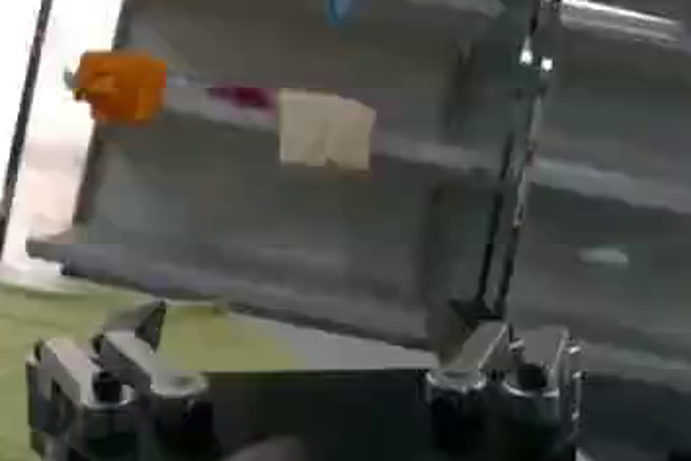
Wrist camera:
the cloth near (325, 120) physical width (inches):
7.6
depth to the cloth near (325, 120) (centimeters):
134.9
